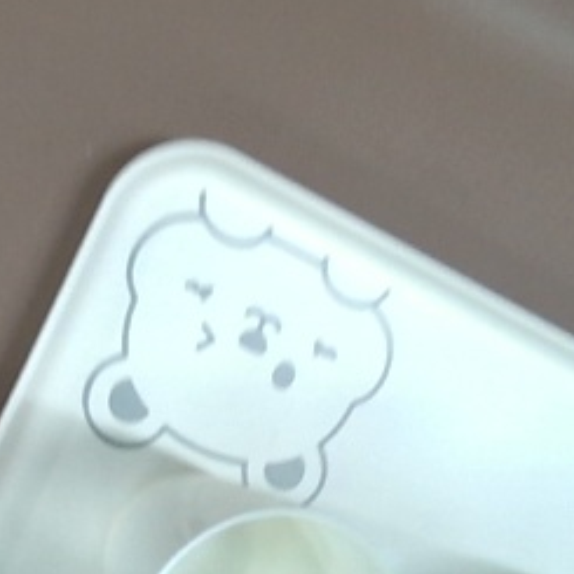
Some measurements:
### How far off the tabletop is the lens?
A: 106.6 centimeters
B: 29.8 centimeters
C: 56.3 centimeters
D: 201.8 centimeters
B

